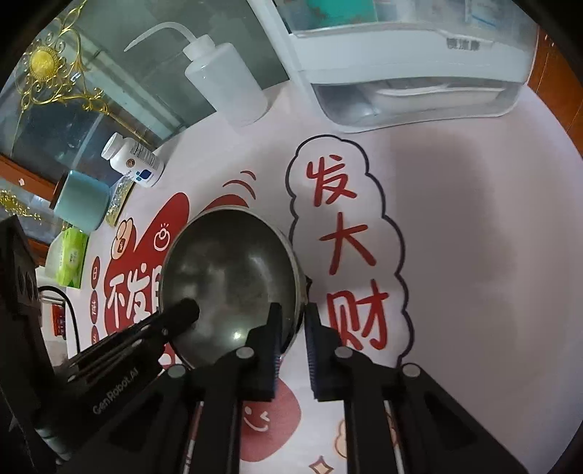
the depth at the point at (x=150, y=200) (centimeters)?
Approximately 27.4 centimetres.
Is the gap between the camera and the point at (x=419, y=159) smaller than 7.6 centimetres? Answer yes or no.
No.
please estimate depth for the point at (x=214, y=376)
Report lengths in centimeters.
Approximately 6.3 centimetres.
If you measured straight from the point at (x=367, y=117) to the point at (x=340, y=225) with a ruler, what would you get (centimeters)?
Approximately 10.5 centimetres.
In three-dimensional space, how far apart are the point at (x=327, y=171) and the point at (x=419, y=159) (centimeters)?
Approximately 8.4 centimetres.
Quick sanity check: the point at (x=367, y=117) more than 25 centimetres out from the camera? Answer yes or no.
No.
Based on this photo, what's the distance between the point at (x=468, y=208) and the point at (x=214, y=376) (centimeters)?
Approximately 19.8 centimetres.
Which is the more faraway one, the point at (x=327, y=171) or the point at (x=468, y=208)?
The point at (x=327, y=171).
